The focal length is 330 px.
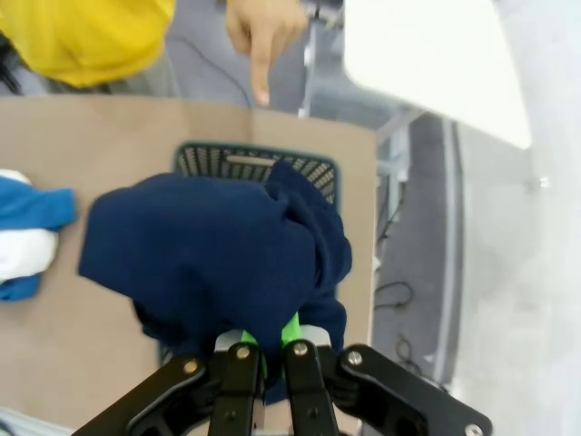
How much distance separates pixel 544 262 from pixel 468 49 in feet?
2.950

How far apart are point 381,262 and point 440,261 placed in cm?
36.2

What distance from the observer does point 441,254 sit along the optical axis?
1619mm

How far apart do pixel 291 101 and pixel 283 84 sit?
0.330ft

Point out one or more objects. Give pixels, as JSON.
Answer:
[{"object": "dark navy garment", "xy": [219, 263]}]

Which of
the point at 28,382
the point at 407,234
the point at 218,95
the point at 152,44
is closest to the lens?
the point at 28,382

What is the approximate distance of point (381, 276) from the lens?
1.525 metres

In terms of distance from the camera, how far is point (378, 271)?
1.524 meters

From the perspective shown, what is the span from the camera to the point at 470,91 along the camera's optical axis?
0.707m

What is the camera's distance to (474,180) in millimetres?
1557

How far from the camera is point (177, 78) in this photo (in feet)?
4.673

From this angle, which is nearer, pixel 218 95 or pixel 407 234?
pixel 218 95

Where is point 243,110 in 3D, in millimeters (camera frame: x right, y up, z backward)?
(-80, 203, -549)

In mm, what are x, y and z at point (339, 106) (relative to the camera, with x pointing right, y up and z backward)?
(255, 613, -1601)

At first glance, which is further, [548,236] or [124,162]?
[548,236]

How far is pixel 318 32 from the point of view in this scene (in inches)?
61.15

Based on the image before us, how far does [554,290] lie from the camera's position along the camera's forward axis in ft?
3.245

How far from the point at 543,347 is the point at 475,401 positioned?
48.5 cm
